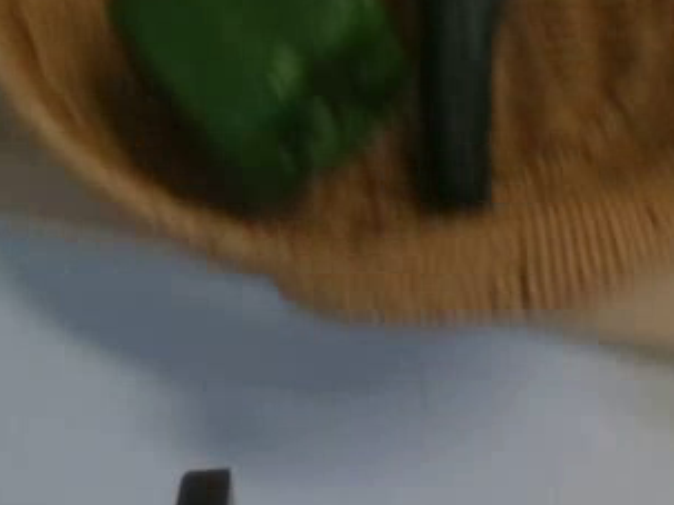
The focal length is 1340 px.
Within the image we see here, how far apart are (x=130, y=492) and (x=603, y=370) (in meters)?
0.149

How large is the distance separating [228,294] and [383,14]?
10.4 cm

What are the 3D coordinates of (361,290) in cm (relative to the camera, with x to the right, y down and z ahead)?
(0.6, 1.0, 34.2)

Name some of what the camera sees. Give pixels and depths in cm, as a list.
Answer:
- pepper (259, 41): 37.3 cm
- basket (635, 241): 34.9 cm

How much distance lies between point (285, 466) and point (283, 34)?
131mm

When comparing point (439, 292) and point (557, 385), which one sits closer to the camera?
point (439, 292)

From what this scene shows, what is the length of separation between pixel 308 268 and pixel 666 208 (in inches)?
3.70

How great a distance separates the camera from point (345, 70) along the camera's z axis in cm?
38.1

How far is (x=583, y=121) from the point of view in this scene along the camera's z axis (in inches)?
16.18

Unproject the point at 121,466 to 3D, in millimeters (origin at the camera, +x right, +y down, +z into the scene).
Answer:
(-67, 67, 416)

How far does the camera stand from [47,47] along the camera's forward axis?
0.401 m

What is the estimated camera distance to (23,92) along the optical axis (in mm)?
355

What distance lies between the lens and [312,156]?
1.261 feet

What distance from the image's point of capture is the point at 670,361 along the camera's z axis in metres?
0.407

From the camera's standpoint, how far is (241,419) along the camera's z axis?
41.7 cm

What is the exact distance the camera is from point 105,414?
422 millimetres

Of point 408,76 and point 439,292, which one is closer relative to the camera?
point 439,292

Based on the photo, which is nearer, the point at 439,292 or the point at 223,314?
the point at 439,292
